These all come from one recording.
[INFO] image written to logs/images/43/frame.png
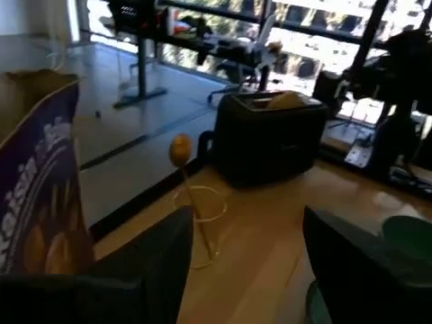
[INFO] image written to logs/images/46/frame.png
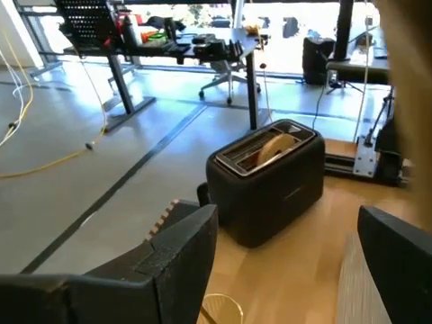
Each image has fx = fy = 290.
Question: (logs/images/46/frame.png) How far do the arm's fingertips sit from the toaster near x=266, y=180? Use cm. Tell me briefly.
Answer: Looks like 40.2 cm.

